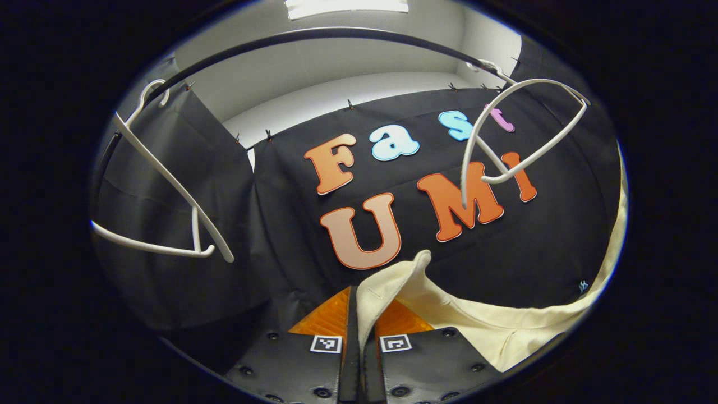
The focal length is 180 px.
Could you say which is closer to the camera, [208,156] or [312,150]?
[208,156]

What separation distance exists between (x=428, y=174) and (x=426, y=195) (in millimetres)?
104

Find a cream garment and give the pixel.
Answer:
[488,319]

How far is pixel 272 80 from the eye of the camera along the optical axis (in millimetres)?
1280

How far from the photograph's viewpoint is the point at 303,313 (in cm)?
62.7

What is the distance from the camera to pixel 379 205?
737 millimetres

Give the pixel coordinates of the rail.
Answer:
(336, 36)

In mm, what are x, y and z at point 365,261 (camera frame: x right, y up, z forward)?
(27, -257, 688)

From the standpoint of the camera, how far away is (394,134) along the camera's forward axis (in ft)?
2.603

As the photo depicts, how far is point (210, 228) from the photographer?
0.153 metres

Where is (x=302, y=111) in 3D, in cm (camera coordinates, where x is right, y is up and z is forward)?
(-50.4, 94.2, 134.3)

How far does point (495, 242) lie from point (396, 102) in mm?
967

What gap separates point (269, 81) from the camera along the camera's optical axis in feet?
4.158

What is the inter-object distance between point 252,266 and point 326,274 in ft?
1.078

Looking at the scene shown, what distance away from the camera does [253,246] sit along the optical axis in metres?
0.693

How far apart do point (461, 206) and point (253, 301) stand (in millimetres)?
944

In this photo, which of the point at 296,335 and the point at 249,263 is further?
the point at 249,263

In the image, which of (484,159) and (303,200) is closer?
(484,159)

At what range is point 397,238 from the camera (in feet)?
2.247
